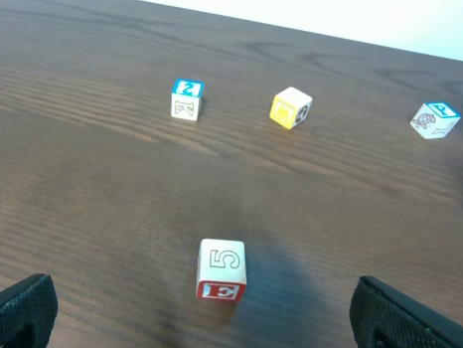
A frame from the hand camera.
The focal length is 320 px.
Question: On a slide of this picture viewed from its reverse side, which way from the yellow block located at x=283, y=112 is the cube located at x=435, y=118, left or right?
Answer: left

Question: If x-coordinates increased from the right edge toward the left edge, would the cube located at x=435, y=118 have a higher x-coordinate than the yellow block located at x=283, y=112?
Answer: no

